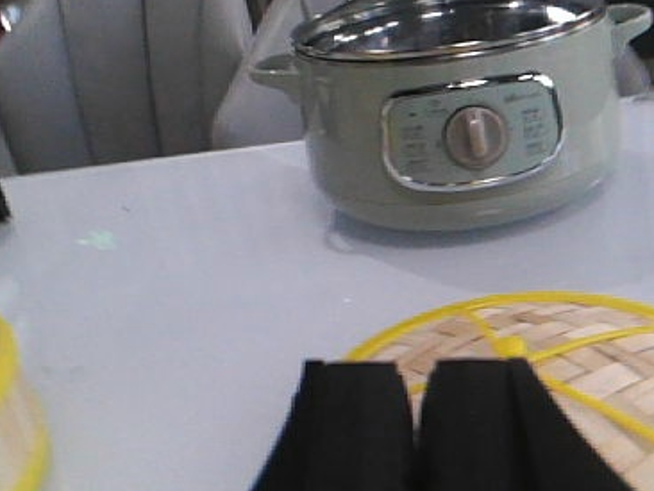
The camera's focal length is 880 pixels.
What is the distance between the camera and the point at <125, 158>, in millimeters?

From where the picture was taken, the point at <125, 158> is about 1636 millimeters away.

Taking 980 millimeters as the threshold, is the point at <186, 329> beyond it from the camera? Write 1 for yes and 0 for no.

0

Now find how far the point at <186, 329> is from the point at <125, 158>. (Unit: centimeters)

The point at <125, 158> and the point at <186, 329> are 110.9 centimeters apart.

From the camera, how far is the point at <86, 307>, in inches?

The point at <86, 307> sits 25.1 inches from the camera.

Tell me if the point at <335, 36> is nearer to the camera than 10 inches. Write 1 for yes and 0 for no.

0

